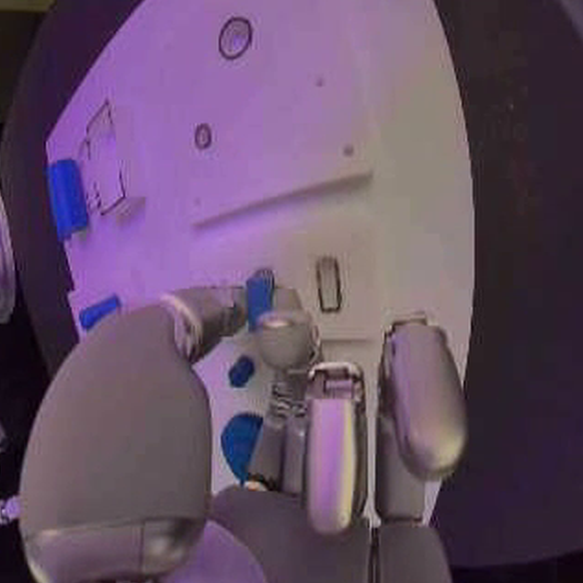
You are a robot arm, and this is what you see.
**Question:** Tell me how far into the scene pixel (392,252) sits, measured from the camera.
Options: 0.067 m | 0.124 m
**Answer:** 0.124 m

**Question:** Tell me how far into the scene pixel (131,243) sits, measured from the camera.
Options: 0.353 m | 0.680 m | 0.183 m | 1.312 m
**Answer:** 0.183 m

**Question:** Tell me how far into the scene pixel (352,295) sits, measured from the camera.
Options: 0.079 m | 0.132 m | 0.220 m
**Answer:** 0.132 m

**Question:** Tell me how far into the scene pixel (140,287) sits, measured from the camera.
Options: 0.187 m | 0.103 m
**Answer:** 0.187 m

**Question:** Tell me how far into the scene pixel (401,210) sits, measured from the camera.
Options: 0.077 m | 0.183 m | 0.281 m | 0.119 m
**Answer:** 0.119 m

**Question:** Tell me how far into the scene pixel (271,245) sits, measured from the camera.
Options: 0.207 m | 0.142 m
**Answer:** 0.142 m

